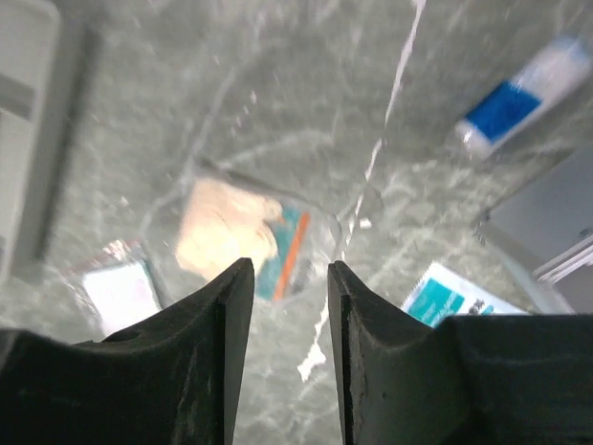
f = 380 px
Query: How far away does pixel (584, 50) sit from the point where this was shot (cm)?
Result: 21.7 cm
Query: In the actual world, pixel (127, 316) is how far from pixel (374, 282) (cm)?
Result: 22.6 cm
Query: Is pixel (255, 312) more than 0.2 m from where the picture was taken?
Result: yes
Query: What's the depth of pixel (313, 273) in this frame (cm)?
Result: 30.8 cm
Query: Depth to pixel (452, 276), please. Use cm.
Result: 28.7 cm
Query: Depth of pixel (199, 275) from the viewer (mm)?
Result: 328 mm
